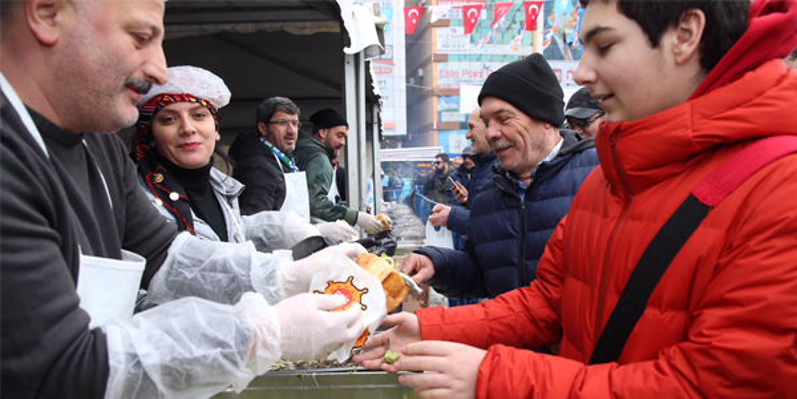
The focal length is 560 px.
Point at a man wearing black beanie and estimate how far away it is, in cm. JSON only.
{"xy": [514, 188], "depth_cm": 132.7}
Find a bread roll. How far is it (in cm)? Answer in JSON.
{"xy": [385, 278], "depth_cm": 103.0}
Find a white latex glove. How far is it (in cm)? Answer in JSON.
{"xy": [315, 326], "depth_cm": 81.0}
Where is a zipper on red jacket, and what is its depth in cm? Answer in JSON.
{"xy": [611, 237], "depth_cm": 77.8}
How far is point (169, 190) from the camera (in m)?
1.29
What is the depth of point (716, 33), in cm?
70.7
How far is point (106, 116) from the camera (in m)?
0.78
